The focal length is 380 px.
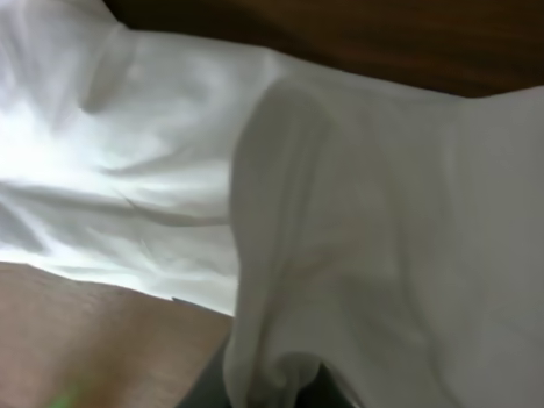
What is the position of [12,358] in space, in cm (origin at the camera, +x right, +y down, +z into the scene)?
(-20.3, 12.1, 28.8)

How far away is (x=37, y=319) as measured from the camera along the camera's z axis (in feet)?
0.861

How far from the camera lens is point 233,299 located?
0.193m

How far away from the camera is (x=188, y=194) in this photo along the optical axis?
0.177 metres

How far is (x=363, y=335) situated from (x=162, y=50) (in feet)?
0.509

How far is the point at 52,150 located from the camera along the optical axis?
179 mm

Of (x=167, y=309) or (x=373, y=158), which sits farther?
(x=167, y=309)

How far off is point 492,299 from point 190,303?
0.150 meters

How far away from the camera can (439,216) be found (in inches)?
6.12

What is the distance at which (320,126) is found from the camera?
15.7 centimetres

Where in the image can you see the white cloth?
(279,369)

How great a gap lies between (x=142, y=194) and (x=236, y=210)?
4.9 centimetres

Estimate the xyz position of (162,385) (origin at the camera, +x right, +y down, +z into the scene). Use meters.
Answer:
(-0.072, 0.118, 0.243)

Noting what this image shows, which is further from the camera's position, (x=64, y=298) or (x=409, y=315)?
(x=64, y=298)

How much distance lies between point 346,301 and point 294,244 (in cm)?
3.6

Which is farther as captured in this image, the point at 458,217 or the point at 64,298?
the point at 64,298

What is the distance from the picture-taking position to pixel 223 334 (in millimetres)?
214

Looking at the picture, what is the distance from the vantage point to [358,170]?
158 mm
